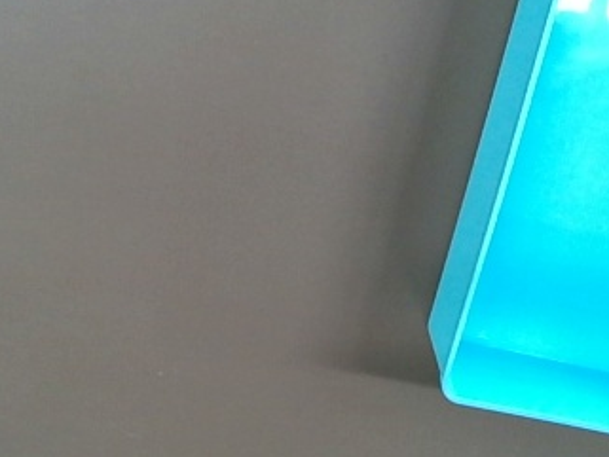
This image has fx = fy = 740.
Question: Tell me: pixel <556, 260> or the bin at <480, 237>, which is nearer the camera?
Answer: Between pixel <556, 260> and the bin at <480, 237>, the lens is nearest to the bin at <480, 237>.

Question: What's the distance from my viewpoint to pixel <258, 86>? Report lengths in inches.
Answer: The camera is separated from pixel <258, 86> by 21.4 inches.

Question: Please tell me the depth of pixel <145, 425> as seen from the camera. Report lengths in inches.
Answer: The range from the camera to pixel <145, 425> is 23.6 inches.

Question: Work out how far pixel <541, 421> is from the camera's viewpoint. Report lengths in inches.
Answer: Along the camera's viewing axis, pixel <541, 421> is 24.2 inches out.

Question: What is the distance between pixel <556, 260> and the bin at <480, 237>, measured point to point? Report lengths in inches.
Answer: distance from pixel <556, 260> to the bin at <480, 237> is roughly 6.3 inches

